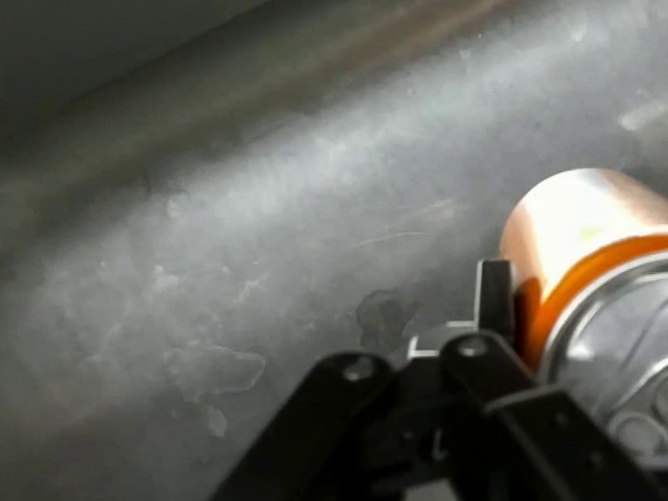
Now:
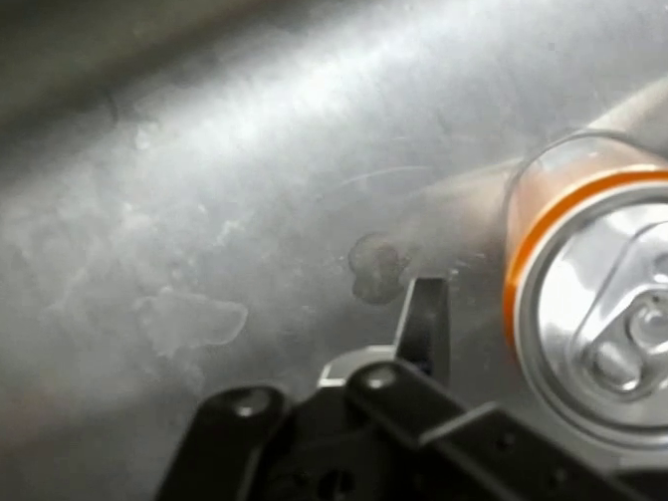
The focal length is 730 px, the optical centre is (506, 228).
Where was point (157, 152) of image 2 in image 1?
[186, 220]
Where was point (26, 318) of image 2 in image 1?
[67, 369]
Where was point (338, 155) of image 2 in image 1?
[349, 223]
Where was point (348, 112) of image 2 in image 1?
[358, 184]
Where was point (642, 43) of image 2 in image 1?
[618, 124]
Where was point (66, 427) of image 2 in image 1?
[101, 467]
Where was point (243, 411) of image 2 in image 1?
on the gripper
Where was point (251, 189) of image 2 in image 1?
[270, 253]
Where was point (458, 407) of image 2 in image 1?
on the gripper
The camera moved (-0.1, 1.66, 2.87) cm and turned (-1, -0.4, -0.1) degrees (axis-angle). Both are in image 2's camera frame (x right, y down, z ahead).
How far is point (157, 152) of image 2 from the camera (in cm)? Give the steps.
Same point in image 1: (186, 220)
Lens distortion: small
With the camera's turn undone = (186, 220) rotated by (1, 0.4, 0.1) degrees = (192, 207)
Parallax in y = 207 - 152 = 55 px
Pixels from centre = 207 - 228 = -21 px
Depth = (focal length · move down - pixels from centre · move ahead) / parallax = (730 · 1.66 - (-21) · 2.87) / 55 = (1211.8 - (-60.27)) / 55 = 1272.07 / 55 = 23.1 cm
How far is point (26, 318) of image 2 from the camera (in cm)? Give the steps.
Same point in image 1: (67, 369)
Lens distortion: small
With the camera's turn undone = (67, 369) rotated by (1, 0.4, 0.1) degrees = (75, 355)
Parallax in x = 75 - 26 = 49 px
Pixels from centre = 75 - 506 = -431 px
Depth = (focal length · move right - pixels from centre · move ahead) / parallax = (730 · (-0.1) - (-431) · 2.87) / 49 = (-73 - (-1236.97)) / 49 = 1163.97 / 49 = 23.8 cm
